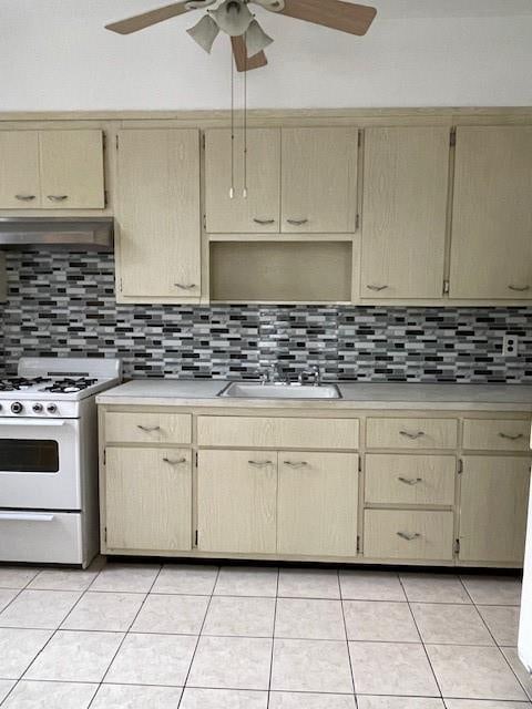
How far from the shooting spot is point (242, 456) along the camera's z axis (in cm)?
266

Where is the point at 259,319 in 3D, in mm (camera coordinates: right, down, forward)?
(-34, -196, 3182)

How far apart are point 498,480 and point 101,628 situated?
182 centimetres

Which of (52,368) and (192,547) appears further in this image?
(52,368)

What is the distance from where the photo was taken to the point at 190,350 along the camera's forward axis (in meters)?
3.21

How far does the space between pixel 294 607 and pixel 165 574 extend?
2.20ft

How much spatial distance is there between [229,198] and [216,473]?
135cm

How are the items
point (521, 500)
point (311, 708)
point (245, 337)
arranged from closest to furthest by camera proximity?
point (311, 708), point (521, 500), point (245, 337)

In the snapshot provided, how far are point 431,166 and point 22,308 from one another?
2351 mm

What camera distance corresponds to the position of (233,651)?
2104mm

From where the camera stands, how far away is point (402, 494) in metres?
2.64

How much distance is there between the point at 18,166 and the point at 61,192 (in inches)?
10.0

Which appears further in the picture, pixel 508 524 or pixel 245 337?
pixel 245 337

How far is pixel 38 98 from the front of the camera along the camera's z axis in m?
2.91

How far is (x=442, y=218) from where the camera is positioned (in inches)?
110

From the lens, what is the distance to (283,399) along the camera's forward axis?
2.63 meters

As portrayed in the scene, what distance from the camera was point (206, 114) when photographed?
9.30ft

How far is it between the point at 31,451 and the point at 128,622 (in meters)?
0.92

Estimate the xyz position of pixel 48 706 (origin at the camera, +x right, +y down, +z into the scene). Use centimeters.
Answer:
(-70, 113, 181)

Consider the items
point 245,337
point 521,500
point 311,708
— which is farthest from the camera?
point 245,337

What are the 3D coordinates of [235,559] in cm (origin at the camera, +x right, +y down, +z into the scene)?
(-15, 102, 280)

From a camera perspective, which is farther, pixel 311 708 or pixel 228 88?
pixel 228 88

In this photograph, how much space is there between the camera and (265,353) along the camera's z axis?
3191 millimetres
